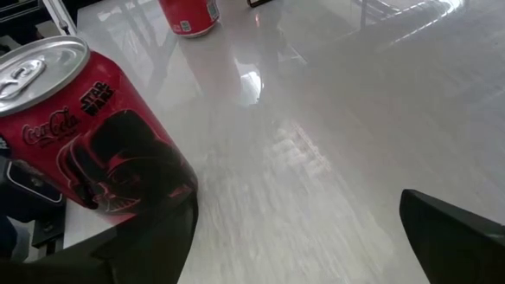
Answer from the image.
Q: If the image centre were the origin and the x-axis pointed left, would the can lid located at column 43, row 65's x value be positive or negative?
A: positive
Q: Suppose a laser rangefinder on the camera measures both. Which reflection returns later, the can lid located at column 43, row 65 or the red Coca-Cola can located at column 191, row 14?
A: the red Coca-Cola can
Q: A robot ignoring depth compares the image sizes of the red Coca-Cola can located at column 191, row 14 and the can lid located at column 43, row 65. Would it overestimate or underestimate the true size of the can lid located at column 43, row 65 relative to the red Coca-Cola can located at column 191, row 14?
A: overestimate
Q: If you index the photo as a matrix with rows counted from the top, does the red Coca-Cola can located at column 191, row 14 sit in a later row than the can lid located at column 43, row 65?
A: no
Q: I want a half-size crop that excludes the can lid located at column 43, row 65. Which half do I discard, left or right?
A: left
